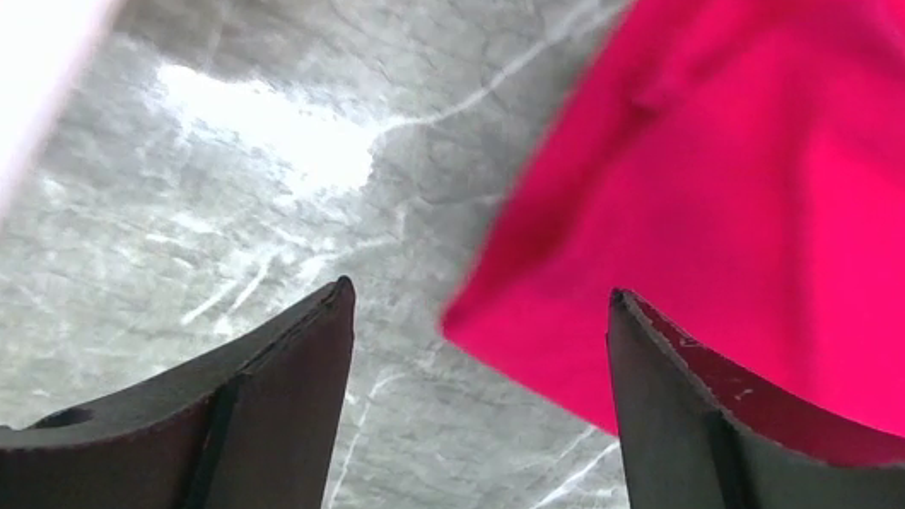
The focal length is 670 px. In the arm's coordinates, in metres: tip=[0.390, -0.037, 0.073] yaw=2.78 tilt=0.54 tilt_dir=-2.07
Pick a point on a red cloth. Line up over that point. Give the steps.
Red cloth: at (803, 152)
Where the gripper would land: (472, 211)
Error right in the picture ≈ 0.100 m
Error up in the picture ≈ 0.019 m
Picture right, in the arm's axes = (cos(yaw), sin(yaw)) = (cos(2.78), sin(2.78)) = (-0.935, 0.354)
Picture up, in the arm's axes = (-sin(yaw), cos(yaw)) = (-0.354, -0.935)
Move = error right · picture right + error up · picture up = 0.100 · (-0.935, 0.354) + 0.019 · (-0.354, -0.935) = (-0.100, 0.018) m
Target = tip + move = (0.390, -0.037) + (-0.100, 0.018) = (0.290, -0.019) m
Length of the move = √((-0.100)² + 0.018²) = 0.102 m
Lined up to begin with (within 0.02 m)? 0.102 ≥ 0.02, so no
